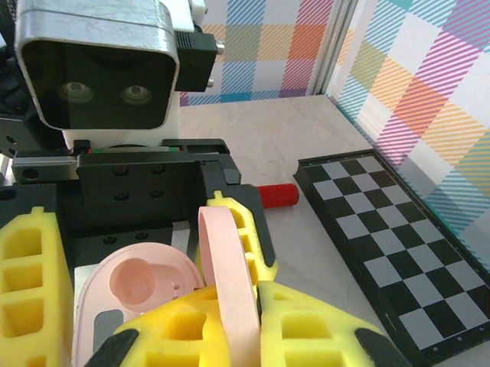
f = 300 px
| TCP to the red cylinder at [276, 195] along tool axis (inches) | 15.0 |
| distance from fingertips to the raised lid at [230, 283] (inches) | 1.1 |
| end effector lateral offset to the red cylinder at [276, 195] (inches) | 2.2 right |
